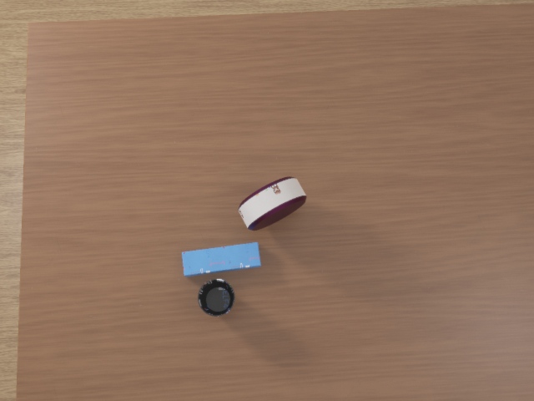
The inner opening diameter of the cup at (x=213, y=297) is 1.7 in.
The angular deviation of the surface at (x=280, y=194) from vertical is 78 degrees.
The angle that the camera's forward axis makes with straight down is 13 degrees.
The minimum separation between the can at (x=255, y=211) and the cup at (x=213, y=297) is 2.8 in.
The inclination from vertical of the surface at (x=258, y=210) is 55 degrees.
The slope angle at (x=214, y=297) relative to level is 0 degrees.
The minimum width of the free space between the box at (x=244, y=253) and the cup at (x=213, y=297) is 0.6 in.
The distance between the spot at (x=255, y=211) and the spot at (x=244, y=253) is 2.9 in.
